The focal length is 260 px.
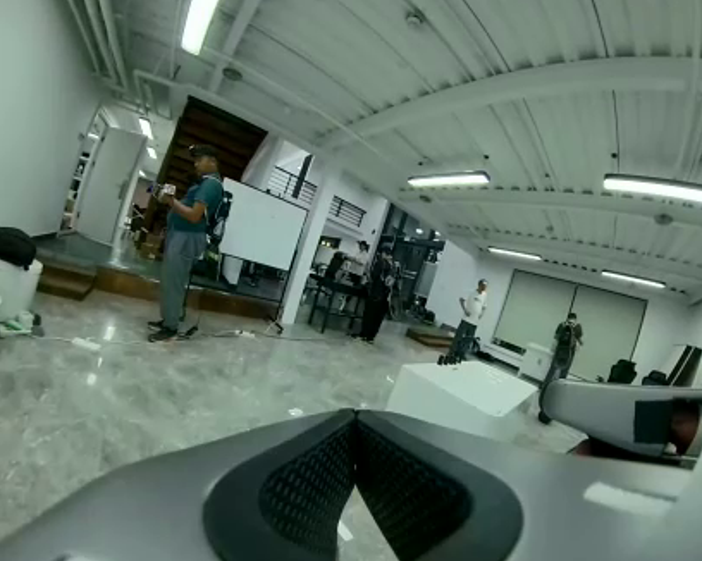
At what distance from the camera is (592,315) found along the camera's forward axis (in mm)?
4481

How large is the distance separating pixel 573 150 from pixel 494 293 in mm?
4045

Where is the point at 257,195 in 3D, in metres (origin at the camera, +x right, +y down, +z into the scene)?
(-1.110, -1.013, 2.910)

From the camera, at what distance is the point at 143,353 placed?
1.610 meters

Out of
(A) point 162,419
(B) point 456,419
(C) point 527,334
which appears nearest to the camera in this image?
(A) point 162,419

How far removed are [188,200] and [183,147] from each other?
2411 millimetres

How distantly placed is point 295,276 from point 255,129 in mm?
2303

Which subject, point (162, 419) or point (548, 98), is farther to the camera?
point (548, 98)

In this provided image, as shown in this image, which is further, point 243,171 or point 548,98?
point 243,171

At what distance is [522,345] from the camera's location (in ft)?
17.184

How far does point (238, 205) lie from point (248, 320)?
147.5cm

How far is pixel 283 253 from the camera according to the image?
10.729ft

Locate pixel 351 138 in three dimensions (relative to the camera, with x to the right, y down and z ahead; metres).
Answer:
(0.005, -1.781, 3.024)

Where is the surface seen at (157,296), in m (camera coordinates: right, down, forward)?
(-2.305, 0.184, 2.684)

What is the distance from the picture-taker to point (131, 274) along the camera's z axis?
2.477 meters

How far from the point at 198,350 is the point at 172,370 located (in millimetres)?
459

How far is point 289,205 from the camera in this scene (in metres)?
3.174

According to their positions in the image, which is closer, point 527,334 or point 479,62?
point 479,62

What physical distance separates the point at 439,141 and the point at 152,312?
3.684 meters

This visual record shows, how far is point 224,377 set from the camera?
1772 mm

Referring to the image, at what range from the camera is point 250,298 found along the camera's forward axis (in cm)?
340.8

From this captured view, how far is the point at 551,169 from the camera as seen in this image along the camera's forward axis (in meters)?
2.279

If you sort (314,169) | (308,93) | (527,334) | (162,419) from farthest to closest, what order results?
(314,169) > (527,334) > (308,93) > (162,419)
